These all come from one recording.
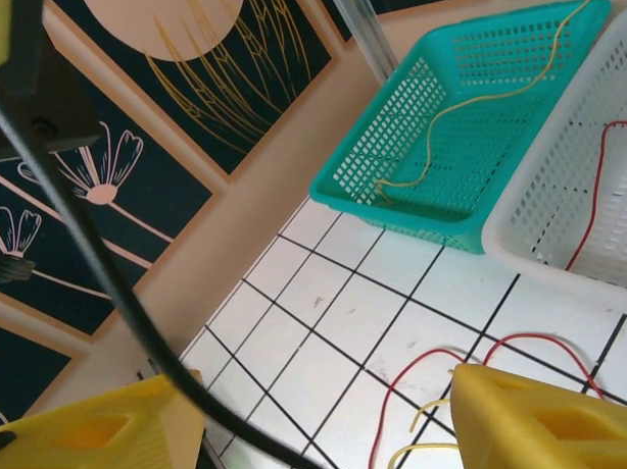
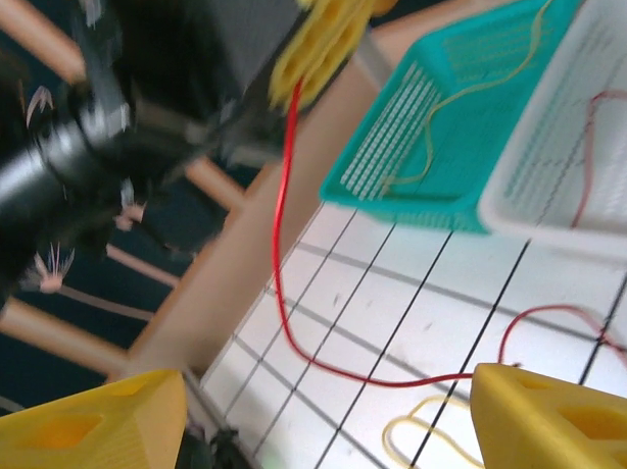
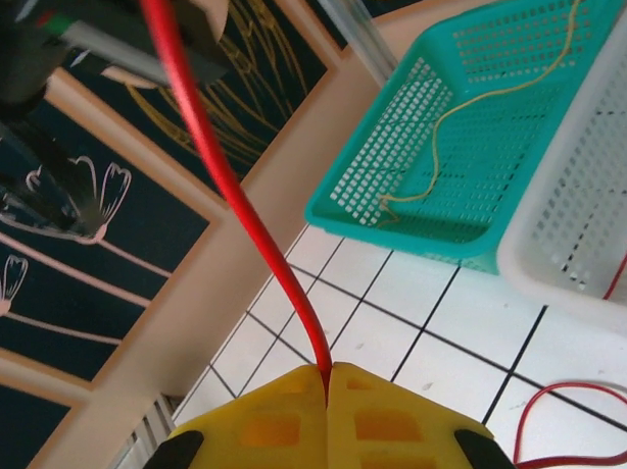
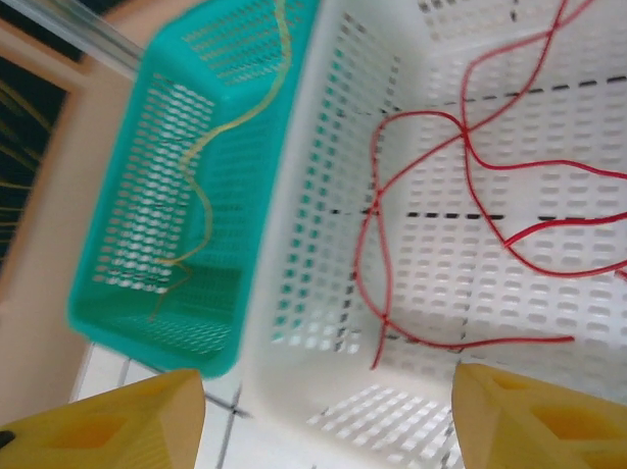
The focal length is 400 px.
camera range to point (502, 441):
7 centimetres
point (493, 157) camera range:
29 centimetres
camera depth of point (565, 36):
29 centimetres
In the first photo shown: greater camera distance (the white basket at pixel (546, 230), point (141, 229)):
Point (141, 229)
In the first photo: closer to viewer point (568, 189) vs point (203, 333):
Point (568, 189)
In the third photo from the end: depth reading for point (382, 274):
56 centimetres
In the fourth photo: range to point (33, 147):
56 centimetres
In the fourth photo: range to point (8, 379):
55 centimetres
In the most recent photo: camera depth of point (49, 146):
58 centimetres
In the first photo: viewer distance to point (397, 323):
48 centimetres
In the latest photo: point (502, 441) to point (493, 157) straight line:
26 centimetres
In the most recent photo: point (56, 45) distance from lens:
58 centimetres
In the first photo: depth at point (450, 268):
48 centimetres
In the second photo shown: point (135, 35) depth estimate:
13 centimetres
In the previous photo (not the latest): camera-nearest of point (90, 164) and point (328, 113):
Point (90, 164)
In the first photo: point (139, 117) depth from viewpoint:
61 centimetres
